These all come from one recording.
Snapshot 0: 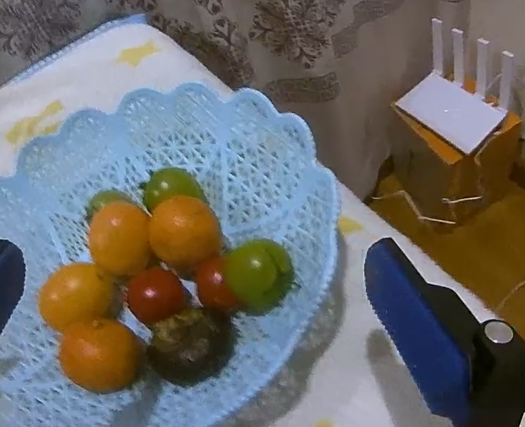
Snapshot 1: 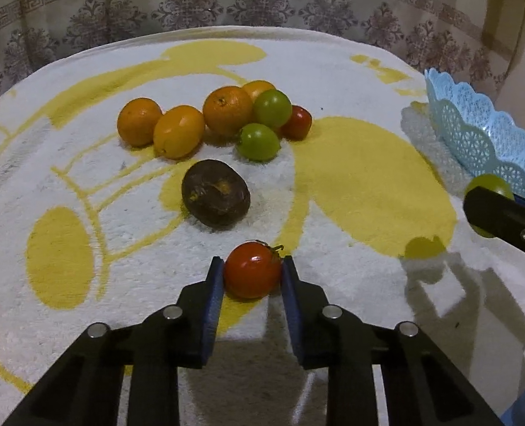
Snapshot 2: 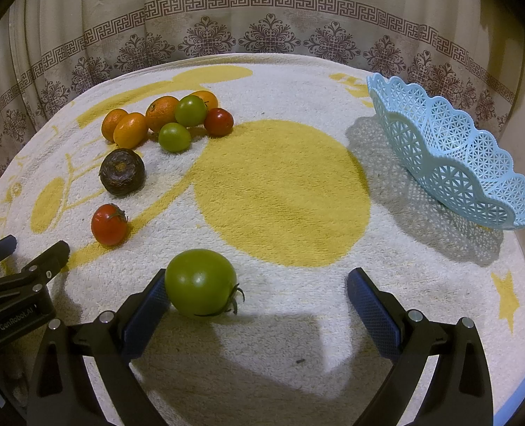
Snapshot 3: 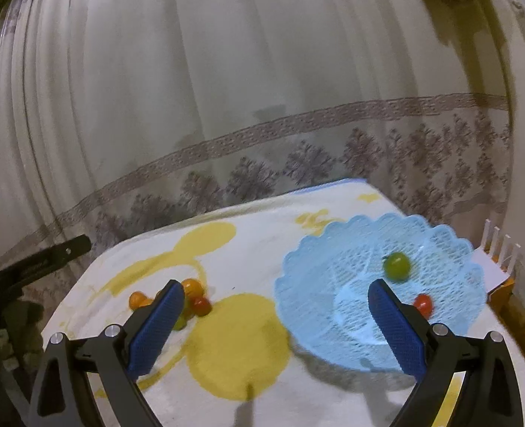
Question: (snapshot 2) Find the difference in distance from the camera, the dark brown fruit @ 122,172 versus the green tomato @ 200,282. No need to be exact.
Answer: 5 cm

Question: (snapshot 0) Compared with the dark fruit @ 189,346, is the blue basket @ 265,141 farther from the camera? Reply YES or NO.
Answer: YES

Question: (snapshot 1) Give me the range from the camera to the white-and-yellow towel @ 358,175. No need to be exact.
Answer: 19 cm

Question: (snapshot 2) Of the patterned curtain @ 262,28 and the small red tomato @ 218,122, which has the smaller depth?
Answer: The small red tomato

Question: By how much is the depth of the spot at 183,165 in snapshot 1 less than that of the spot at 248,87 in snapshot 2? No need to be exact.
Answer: 9 cm

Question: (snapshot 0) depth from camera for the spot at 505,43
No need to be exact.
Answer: 76 cm

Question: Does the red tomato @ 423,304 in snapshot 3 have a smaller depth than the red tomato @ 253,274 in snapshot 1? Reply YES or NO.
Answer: NO

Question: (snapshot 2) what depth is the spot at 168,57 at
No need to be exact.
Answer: 39 cm

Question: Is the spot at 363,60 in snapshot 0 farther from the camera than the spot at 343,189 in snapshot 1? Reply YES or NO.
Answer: YES

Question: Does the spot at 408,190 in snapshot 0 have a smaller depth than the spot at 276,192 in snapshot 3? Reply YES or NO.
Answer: NO

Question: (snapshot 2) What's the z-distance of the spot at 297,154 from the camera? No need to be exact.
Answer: 18 cm

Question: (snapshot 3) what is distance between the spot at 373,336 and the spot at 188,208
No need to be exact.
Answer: 58 cm

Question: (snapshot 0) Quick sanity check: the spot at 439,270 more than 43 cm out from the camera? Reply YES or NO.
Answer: NO

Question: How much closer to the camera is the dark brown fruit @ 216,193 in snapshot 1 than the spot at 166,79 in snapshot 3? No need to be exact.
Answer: 34 cm

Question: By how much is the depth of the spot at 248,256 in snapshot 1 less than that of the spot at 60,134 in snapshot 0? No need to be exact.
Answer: 14 cm

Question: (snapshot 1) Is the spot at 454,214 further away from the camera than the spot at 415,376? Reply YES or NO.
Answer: YES

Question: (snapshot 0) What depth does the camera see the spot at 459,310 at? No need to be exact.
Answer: 9 cm

